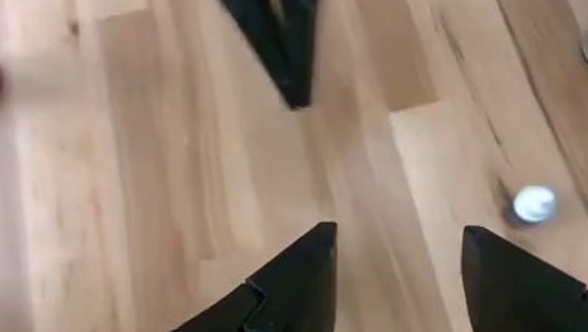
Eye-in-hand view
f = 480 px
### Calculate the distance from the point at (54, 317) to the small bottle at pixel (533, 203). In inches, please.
10.2 inches

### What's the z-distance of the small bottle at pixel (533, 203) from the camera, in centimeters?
21.3 centimeters

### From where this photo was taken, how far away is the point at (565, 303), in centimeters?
6.4 centimeters

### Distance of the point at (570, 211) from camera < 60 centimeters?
Yes

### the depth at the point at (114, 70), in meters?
0.315 meters

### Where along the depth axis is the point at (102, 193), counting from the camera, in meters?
0.294 meters

